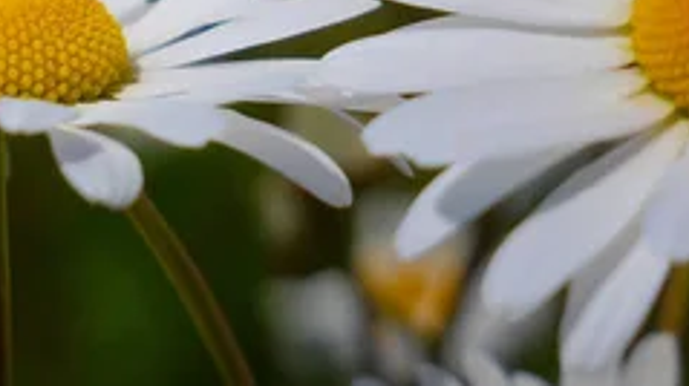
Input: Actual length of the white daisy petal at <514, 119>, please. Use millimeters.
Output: close to 15 millimeters
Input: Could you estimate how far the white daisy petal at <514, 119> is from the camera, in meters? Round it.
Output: It's about 0.16 meters away.
